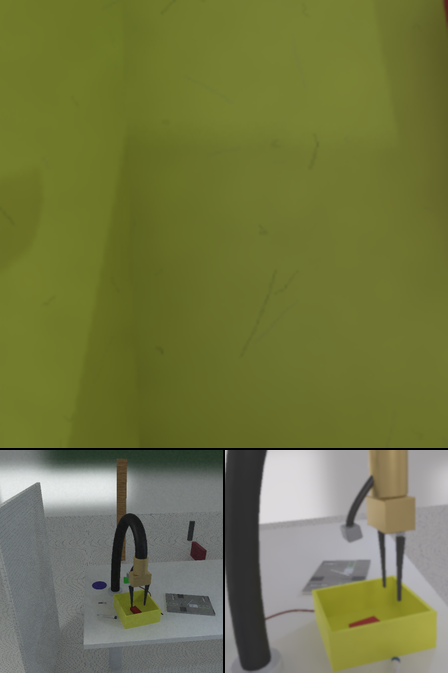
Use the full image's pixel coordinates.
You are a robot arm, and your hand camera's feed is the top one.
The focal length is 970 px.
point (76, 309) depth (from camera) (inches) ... 7
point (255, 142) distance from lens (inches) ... 8
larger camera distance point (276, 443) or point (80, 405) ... point (276, 443)
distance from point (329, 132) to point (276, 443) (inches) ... 3
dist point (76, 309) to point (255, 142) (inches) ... 2
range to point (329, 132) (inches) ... 8
